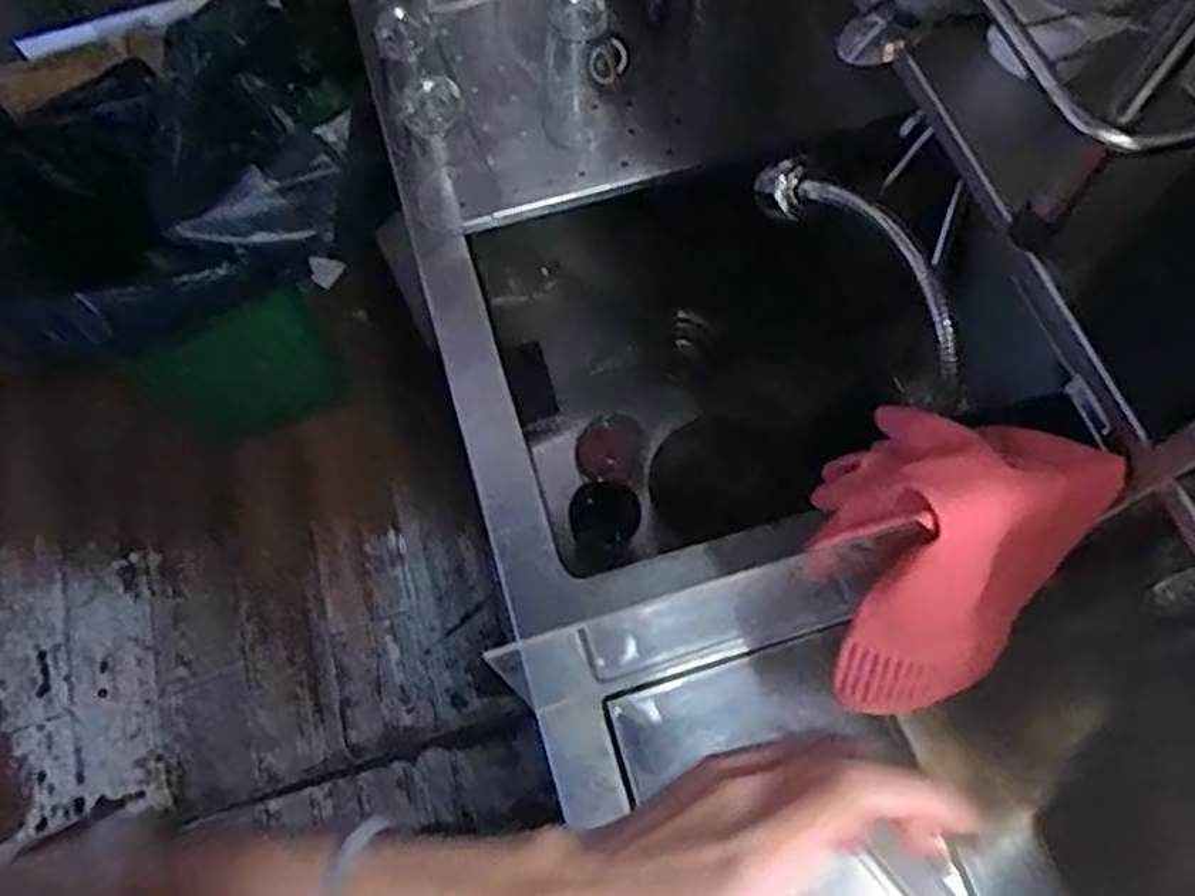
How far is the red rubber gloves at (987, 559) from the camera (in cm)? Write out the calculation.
Edges: (811, 495), (1119, 495)
Physical size ≈ 17.3 cm
Size in pixels = 1119 - 811 = 308 px
Focal length ≈ 850 px
Distance from the camera = focal length * physical size / size in pixels = 850 * 17.3 / 308 = 47.7 cm
